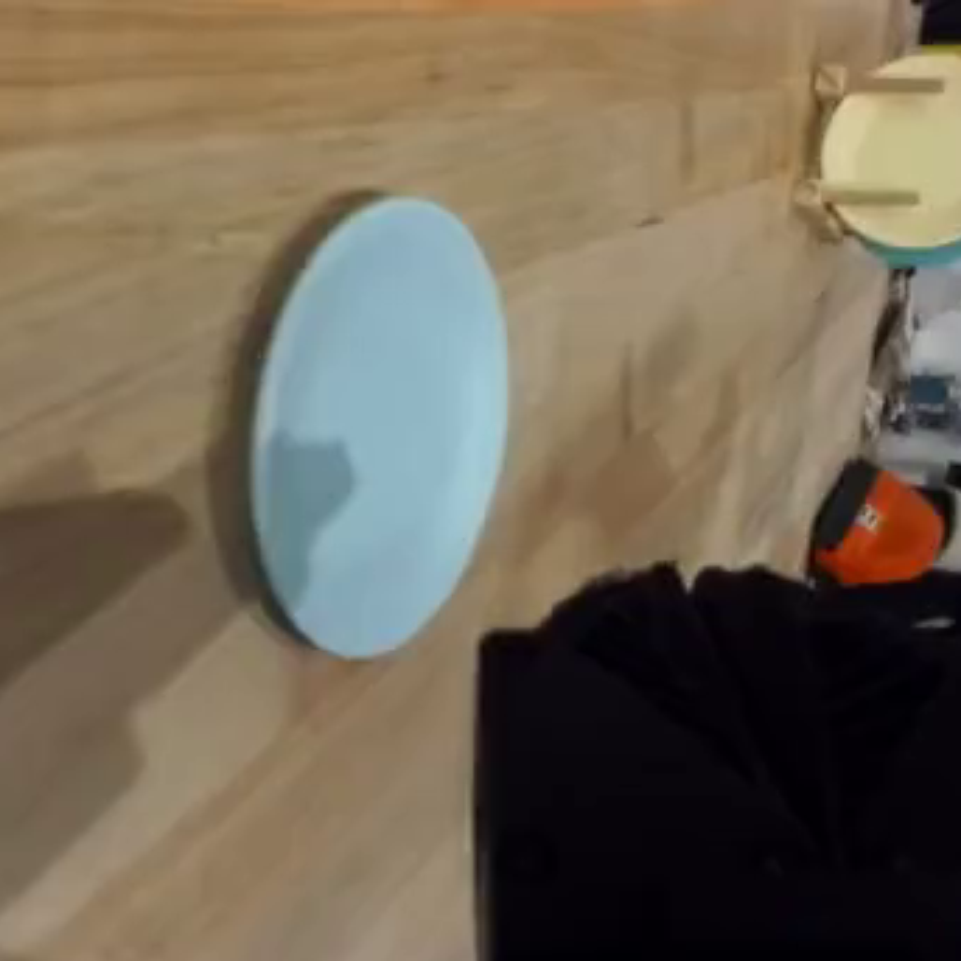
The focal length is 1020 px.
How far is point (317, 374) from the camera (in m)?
0.230
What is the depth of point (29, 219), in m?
0.163
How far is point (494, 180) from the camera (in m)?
0.295
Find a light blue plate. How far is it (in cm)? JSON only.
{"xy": [379, 435], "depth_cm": 25.8}
